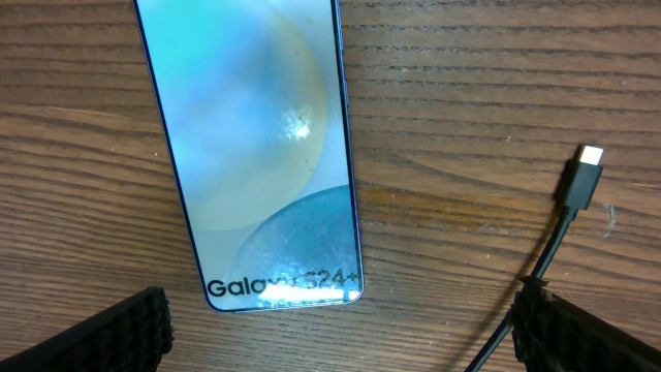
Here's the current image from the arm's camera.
- jaw tips to the phone located at (246,68) forward along the gripper's axis (mm): 64
- L/R of the phone located at (246,68) w.r.t. gripper: left
- gripper line to the phone located at (246,68), vertical (wrist cam) (mm; use signs: + is down): -56
